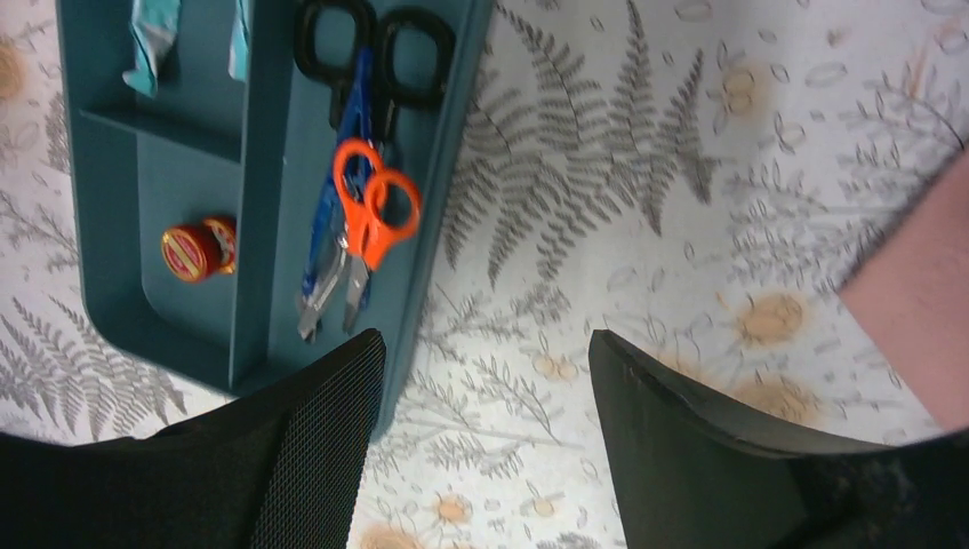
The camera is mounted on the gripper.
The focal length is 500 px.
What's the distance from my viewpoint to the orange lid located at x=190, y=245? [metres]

Roughly 0.211 metres

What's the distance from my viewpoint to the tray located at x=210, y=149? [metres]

Roughly 0.191 metres

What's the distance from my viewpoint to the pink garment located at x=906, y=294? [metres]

Roughly 0.158 metres

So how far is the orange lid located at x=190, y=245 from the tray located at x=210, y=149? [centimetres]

Roughly 4.6 centimetres

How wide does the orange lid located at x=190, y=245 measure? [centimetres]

Roughly 2.7 centimetres

